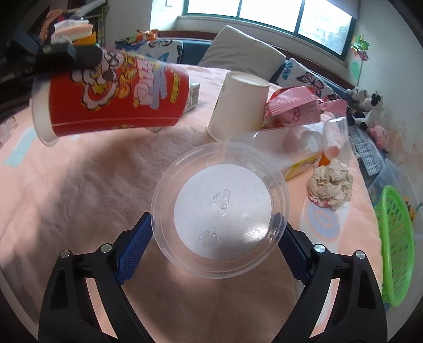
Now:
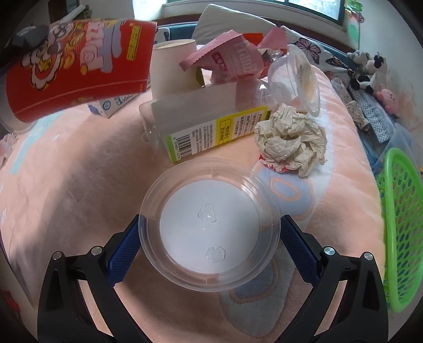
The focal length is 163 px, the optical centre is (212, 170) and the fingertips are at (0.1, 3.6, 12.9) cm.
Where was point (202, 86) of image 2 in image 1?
[262, 124]
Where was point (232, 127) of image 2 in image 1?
[295, 169]
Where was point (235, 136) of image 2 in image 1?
[292, 175]
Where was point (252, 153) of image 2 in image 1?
[303, 190]
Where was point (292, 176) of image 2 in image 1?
[327, 209]
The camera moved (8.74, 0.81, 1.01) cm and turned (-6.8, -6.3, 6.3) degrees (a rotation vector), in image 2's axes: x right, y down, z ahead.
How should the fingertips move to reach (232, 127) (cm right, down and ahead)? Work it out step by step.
Same point in image 1: (295, 169)
Lens distortion: too large to triangulate
Estimated depth: about 13.8 cm
Right of the camera = (x - centre x) * depth / focal length = (232 - 212) * 13.8 / 163 = 1.7 cm
Down from the camera = (y - centre y) * depth / focal length = (127 - 170) * 13.8 / 163 = -3.6 cm
From the fingertips = (right, down, depth) - fingertips = (1.7, -3.6, 13.8) - (0.1, 3.6, 12.9) = (1.6, -7.2, 0.9) cm
Between the fingers? no
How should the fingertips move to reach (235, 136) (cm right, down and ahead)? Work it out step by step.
Same point in image 1: (292, 175)
Lens distortion: too large to triangulate
Estimated depth: about 15.0 cm
Right of the camera = (x - centre x) * depth / focal length = (235 - 212) * 15.0 / 163 = 2.1 cm
Down from the camera = (y - centre y) * depth / focal length = (136 - 170) * 15.0 / 163 = -3.1 cm
From the fingertips = (right, down, depth) - fingertips = (2.1, -3.1, 15.0) - (0.1, 3.6, 12.9) = (2.0, -6.7, 2.1) cm
Between the fingers? no
